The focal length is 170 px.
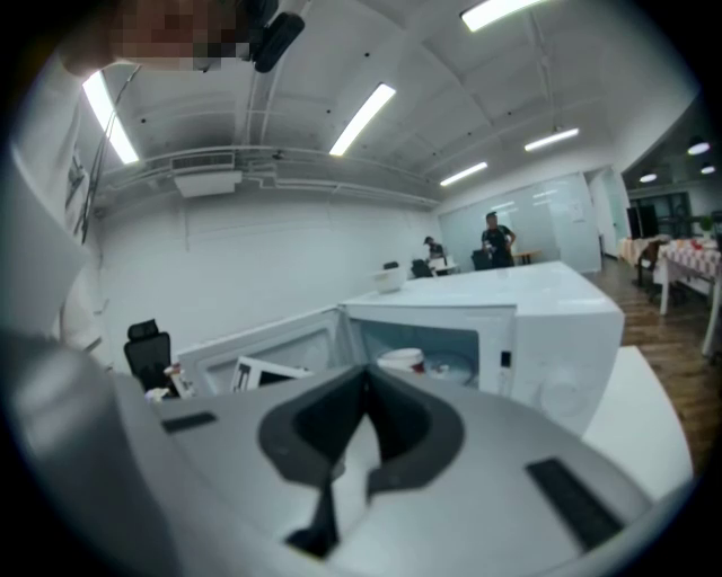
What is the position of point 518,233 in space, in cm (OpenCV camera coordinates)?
(393.2, -126.3, 339.0)

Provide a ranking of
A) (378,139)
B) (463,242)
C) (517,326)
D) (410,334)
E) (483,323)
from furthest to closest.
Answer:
1. (463,242)
2. (378,139)
3. (410,334)
4. (483,323)
5. (517,326)

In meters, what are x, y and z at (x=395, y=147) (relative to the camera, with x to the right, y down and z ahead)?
(0.681, -3.117, 3.237)

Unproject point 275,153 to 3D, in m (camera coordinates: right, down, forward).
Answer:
(-1.194, -1.718, 1.769)

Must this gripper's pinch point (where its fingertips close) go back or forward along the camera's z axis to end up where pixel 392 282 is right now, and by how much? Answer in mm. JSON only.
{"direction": "forward", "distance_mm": 241}

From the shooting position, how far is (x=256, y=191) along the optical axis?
262.6cm

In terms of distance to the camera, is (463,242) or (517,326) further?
(463,242)

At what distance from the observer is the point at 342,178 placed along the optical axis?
10.390 ft

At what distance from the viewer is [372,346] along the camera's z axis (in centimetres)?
44.6

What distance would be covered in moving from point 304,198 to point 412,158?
305.1cm

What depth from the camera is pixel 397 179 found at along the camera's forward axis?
4104 millimetres

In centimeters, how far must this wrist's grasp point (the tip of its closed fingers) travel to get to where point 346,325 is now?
28.5

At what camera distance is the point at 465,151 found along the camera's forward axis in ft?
10.807

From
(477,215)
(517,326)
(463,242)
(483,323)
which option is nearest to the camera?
(517,326)

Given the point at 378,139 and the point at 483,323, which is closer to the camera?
the point at 483,323

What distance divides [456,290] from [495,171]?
224.01 inches

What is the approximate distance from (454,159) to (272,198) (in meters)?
4.718

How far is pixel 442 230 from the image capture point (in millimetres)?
5290

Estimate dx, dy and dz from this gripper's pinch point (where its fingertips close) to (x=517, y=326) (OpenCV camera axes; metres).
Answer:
(0.143, -0.014, 0.012)

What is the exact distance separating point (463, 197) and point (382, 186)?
273.0cm

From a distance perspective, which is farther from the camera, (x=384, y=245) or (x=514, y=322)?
(x=384, y=245)

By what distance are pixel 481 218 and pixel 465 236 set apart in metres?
0.716

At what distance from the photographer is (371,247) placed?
12.525 feet

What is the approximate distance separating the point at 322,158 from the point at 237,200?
1.807 meters

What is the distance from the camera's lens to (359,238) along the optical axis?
3.681m

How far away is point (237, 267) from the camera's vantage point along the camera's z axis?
237.6cm

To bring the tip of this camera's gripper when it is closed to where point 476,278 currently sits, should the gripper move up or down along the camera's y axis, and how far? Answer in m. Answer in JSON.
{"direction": "up", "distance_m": 0.061}
